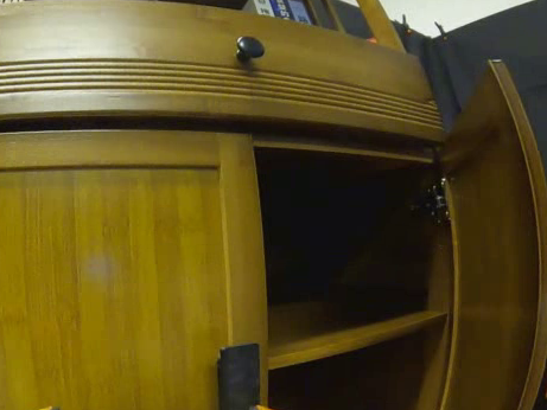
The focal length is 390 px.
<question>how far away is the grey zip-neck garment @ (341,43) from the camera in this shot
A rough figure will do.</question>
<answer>There isn't a grey zip-neck garment in this view.</answer>
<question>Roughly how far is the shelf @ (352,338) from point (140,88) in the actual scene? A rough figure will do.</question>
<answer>~13 inches.</answer>
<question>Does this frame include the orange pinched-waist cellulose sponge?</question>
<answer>No.</answer>
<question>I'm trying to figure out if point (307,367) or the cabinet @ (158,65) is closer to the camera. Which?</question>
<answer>The cabinet @ (158,65).</answer>
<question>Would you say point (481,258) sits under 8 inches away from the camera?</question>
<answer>No.</answer>
